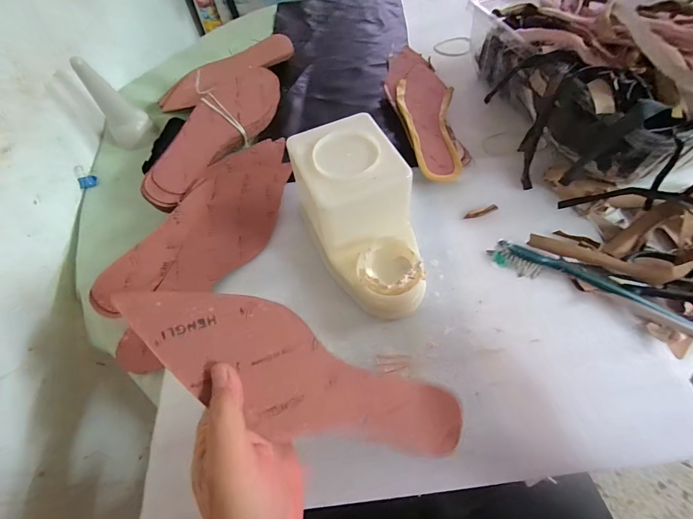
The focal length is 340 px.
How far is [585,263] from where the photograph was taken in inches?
14.59

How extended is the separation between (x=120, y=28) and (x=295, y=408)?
32.98 inches

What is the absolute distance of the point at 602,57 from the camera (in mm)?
393

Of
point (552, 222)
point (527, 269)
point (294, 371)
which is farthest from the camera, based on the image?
point (552, 222)

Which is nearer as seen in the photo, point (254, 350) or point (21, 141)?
point (254, 350)

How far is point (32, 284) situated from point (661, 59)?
0.811 meters

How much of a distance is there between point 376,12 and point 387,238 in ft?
2.126

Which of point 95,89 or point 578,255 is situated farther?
point 95,89

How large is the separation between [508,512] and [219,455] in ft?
1.190

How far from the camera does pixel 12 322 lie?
41.3cm

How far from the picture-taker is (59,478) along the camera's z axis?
18.11 inches

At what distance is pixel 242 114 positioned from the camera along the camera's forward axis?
0.502 metres

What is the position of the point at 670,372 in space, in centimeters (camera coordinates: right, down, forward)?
(30.3, 10.6, 31.4)

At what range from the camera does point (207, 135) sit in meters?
0.469

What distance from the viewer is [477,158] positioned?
47.3cm

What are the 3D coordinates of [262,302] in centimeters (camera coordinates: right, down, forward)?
(-6.1, 3.1, 24.6)

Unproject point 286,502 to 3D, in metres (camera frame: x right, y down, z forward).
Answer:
(-0.040, 0.161, 0.221)

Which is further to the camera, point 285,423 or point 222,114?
point 222,114

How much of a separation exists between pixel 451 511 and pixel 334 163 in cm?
40.8

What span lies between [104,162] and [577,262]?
2.297 feet

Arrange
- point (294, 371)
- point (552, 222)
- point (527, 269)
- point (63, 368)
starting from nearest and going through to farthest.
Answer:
point (527, 269)
point (294, 371)
point (552, 222)
point (63, 368)

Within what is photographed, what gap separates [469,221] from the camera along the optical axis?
419mm

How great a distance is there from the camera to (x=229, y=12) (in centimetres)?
94.4
